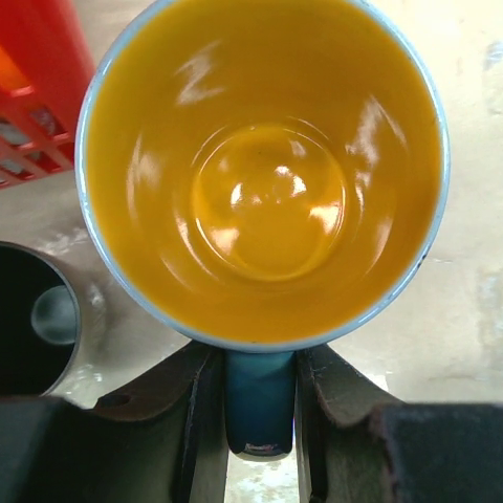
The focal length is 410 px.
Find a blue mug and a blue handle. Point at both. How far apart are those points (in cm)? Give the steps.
Blue mug: at (372, 94), depth ~ 11.0 cm
Blue handle: at (258, 379), depth ~ 10.7 cm
Difference across the image ~ 8.2 cm
Depth difference = 11.0 - 10.7 = 0.3 cm
Total distance = sqrt(difference across the image**2 + depth difference**2) = sqrt(8.2**2 + 0.3**2) = 8.2 cm
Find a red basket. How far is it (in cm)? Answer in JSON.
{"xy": [19, 62], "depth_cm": 11.6}
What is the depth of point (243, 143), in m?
0.138
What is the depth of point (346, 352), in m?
0.265
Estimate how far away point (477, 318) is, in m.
0.282
